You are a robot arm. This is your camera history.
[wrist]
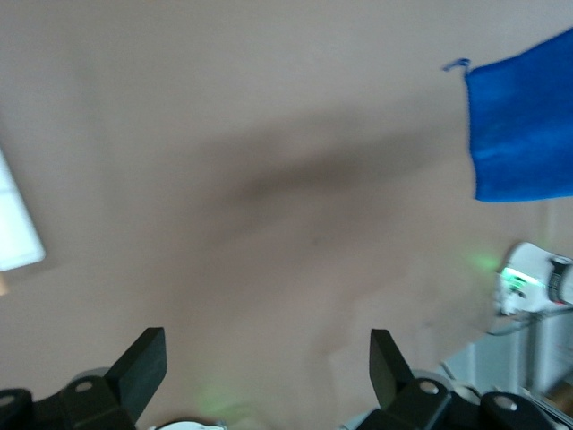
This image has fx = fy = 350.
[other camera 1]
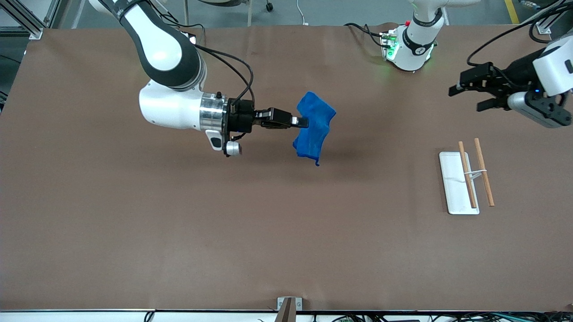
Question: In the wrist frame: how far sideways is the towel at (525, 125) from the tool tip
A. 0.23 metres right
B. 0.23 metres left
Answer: A

